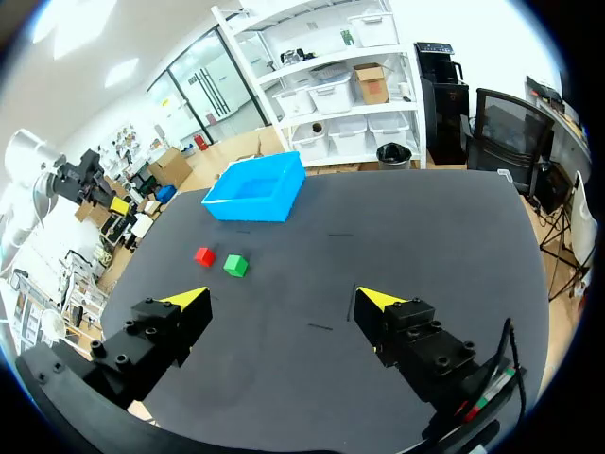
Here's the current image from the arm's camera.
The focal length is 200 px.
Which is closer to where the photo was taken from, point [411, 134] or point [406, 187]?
point [406, 187]

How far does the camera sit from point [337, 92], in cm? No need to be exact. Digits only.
107

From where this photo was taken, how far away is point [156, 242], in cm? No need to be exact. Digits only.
59

